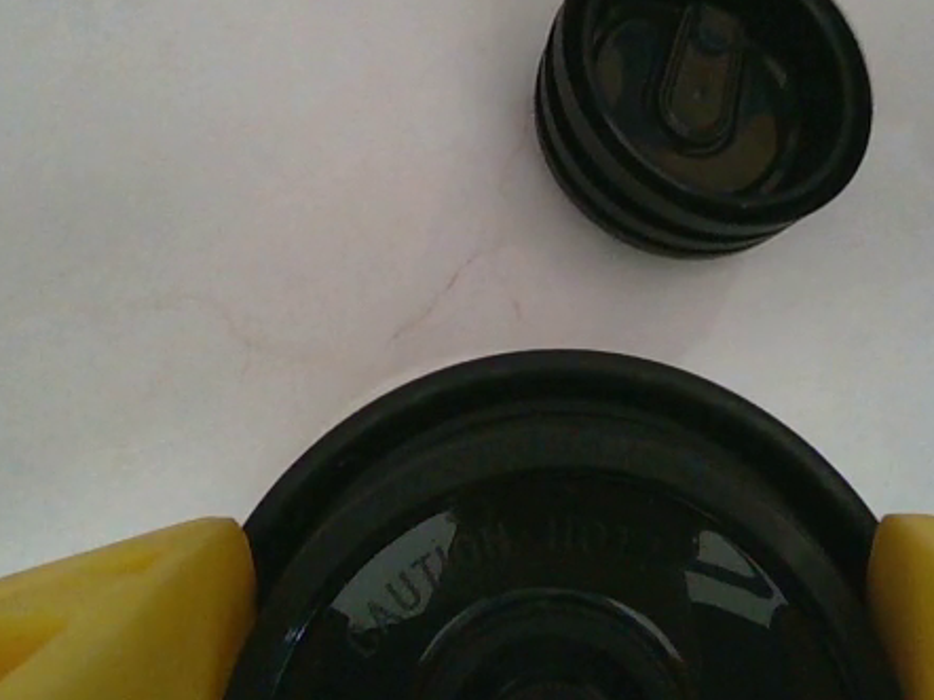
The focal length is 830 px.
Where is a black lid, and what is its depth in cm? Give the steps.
Pixel: (706, 104)
Edge pixels: (550, 42), (865, 147)
Size in the image = sqrt((865 - 550)**2 + (147 - 42)**2) = 332 px
Physical size ~ 8.9 cm
Depth = focal length * physical size / size in the image = 830 * 8.9 / 332 = 22.2 cm
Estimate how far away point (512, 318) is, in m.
0.24
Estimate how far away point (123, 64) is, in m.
0.23
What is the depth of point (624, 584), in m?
0.09
